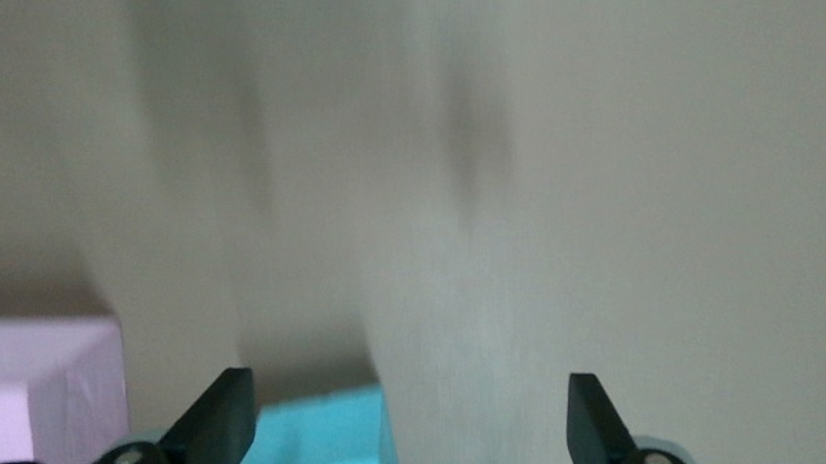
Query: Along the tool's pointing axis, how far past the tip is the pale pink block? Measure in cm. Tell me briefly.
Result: The pale pink block is 4.7 centimetres ahead.
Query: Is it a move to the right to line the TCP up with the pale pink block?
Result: no
